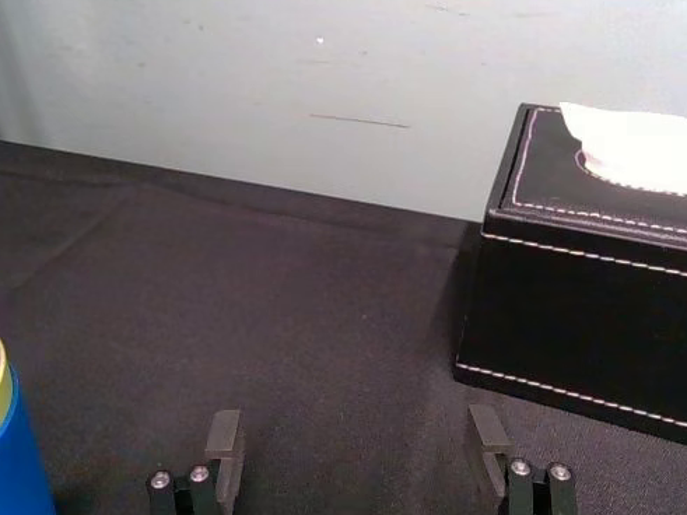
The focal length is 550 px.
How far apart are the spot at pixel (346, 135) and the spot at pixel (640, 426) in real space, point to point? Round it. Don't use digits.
Forty-nine centimetres.
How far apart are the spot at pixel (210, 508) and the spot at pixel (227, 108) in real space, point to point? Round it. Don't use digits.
Sixty-three centimetres.
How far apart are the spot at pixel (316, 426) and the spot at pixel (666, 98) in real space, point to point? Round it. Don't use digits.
Forty-eight centimetres.
